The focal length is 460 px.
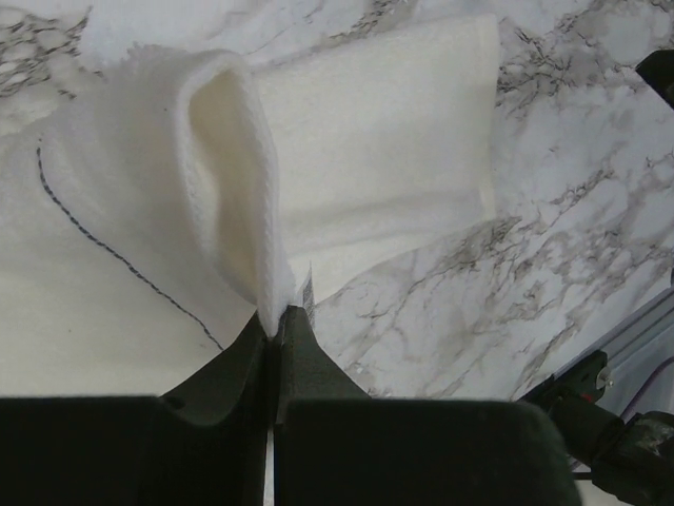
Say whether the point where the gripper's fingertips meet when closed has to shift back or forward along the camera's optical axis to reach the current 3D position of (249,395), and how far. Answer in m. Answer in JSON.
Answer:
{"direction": "back", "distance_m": 0.072}

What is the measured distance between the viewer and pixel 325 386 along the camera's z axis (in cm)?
8.1

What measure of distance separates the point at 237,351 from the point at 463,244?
0.31 meters

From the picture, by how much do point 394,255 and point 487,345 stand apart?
0.545 ft

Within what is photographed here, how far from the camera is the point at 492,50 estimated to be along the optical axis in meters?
0.34

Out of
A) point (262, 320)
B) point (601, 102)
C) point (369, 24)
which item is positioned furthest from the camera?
point (601, 102)

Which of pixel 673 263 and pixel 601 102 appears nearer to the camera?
pixel 601 102

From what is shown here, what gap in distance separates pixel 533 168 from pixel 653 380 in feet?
1.52

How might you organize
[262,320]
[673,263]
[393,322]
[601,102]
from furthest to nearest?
[673,263]
[601,102]
[393,322]
[262,320]

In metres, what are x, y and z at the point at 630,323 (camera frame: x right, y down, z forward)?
(0.368, 0.089, 0.602)

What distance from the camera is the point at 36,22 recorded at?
190 mm

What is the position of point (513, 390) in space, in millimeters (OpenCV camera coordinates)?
(184, 144, 490)

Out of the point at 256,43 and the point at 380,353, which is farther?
the point at 380,353

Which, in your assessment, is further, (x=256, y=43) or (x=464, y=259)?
(x=464, y=259)

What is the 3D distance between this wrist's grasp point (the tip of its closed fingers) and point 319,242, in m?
0.15

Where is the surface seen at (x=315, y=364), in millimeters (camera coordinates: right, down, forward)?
(-5, 23, 94)

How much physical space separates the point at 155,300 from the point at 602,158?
43.9 cm

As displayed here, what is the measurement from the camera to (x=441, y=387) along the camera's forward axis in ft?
1.38

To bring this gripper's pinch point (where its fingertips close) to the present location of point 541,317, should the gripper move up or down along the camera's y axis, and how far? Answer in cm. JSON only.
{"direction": "down", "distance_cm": 4.6}

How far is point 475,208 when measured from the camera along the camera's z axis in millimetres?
377

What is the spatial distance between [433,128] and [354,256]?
0.11m

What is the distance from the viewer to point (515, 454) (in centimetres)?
3.2

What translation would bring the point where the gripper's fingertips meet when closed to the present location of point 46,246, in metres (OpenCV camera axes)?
(-0.120, -0.024, 0.061)

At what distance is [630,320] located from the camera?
0.60 m

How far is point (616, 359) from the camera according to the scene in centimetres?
60.0

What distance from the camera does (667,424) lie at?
449 millimetres

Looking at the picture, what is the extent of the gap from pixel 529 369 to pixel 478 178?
0.24 metres
